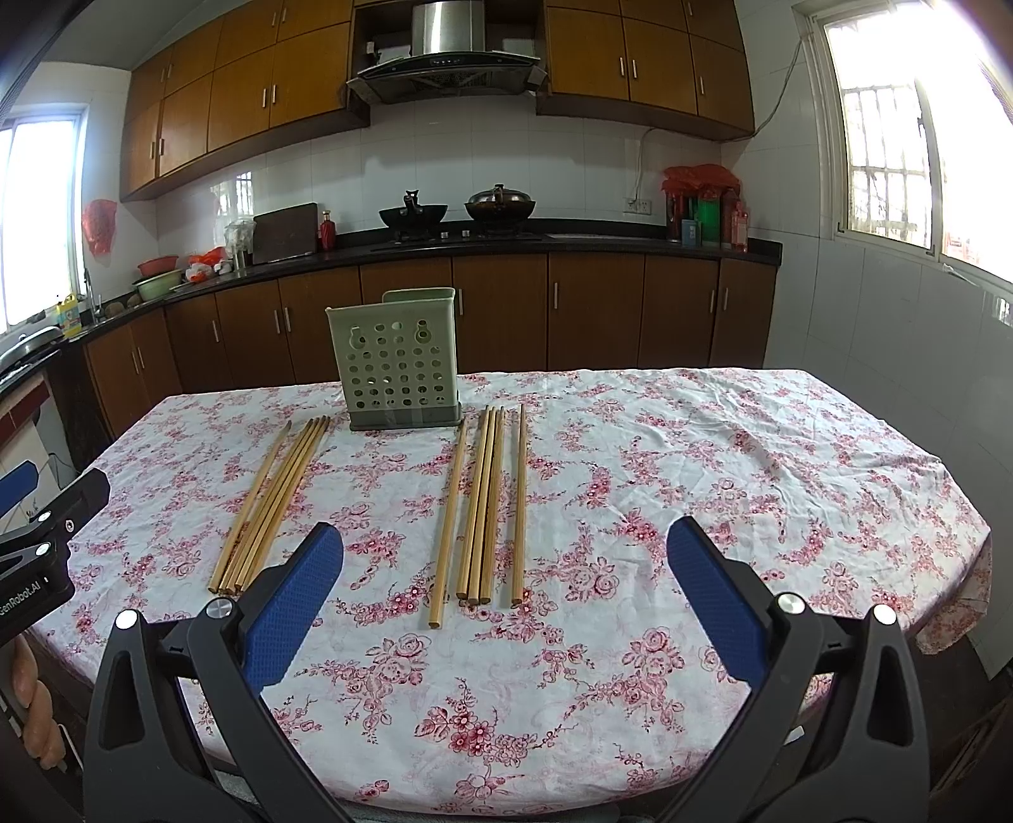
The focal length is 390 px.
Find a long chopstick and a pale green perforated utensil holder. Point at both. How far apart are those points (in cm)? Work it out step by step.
Long chopstick: at (522, 438), depth: about 40.8 cm
Pale green perforated utensil holder: at (396, 349), depth: about 39.4 cm
Difference in the image plane: about 16.1 cm
Depth difference = 40.8 - 39.4 = 1.4 cm
Distance = sqrt(difference in the image plane^2 + depth difference^2) = sqrt(16.1^2 + 1.4^2) = 16.2 cm
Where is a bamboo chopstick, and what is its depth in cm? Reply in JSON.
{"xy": [437, 596], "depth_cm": 23.2}
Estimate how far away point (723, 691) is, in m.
0.16
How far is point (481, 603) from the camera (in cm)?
23.1
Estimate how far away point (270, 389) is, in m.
0.55
